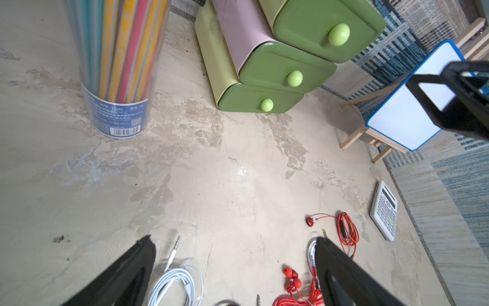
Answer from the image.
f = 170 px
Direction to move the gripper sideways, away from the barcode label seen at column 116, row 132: right.
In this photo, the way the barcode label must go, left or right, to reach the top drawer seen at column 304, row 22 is right.
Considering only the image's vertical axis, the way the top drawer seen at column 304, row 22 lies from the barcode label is up.
